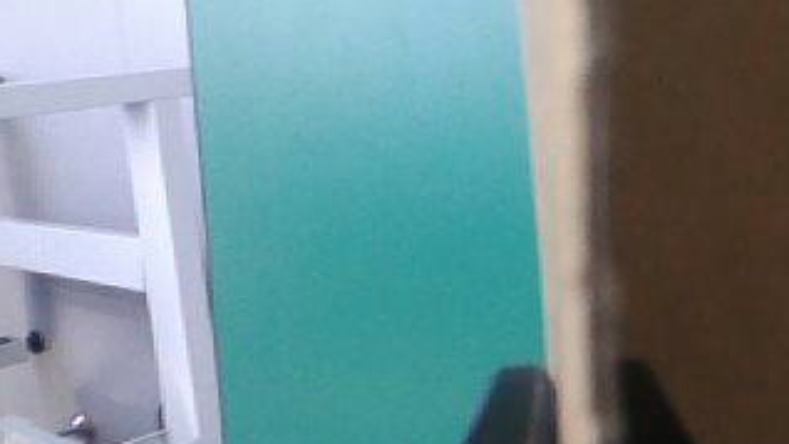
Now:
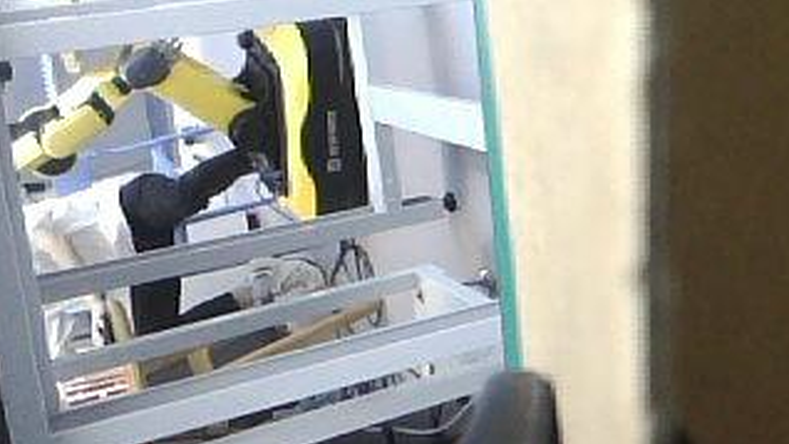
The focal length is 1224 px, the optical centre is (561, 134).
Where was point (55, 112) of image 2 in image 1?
out of view
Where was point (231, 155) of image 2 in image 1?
out of view
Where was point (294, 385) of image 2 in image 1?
out of view
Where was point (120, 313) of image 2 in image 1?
out of view
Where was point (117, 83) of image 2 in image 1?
out of view
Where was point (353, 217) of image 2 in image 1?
out of view
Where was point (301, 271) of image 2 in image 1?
out of view
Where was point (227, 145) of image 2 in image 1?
out of view
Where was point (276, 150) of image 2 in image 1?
out of view
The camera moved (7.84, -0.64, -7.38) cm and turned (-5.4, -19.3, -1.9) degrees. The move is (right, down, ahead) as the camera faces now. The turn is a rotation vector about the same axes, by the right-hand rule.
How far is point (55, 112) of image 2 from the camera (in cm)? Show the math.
Same point in image 1: out of view, so can't triangulate
Depth by eye ≈ 285.4 cm
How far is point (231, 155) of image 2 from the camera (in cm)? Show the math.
Same point in image 1: out of view, so can't triangulate
Depth by eye ≈ 338.4 cm
